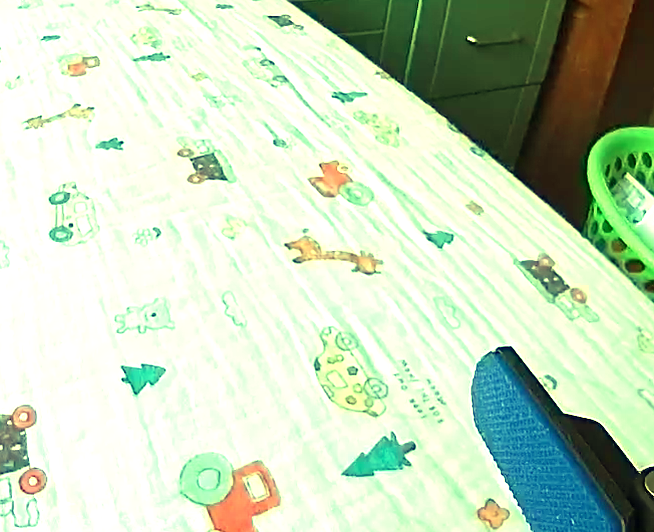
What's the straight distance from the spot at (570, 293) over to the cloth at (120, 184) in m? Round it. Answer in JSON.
{"answer_m": 0.27}
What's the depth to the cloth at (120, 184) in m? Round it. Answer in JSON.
{"answer_m": 0.35}
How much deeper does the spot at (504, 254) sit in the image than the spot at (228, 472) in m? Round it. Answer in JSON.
{"answer_m": 0.12}
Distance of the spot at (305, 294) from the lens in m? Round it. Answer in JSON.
{"answer_m": 0.31}
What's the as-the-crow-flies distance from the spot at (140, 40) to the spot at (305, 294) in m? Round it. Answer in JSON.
{"answer_m": 0.33}
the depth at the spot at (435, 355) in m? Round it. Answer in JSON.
{"answer_m": 0.29}
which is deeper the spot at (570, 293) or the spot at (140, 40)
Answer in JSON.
{"answer": "spot at (140, 40)"}
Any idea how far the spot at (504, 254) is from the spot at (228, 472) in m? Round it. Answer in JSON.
{"answer_m": 0.20}
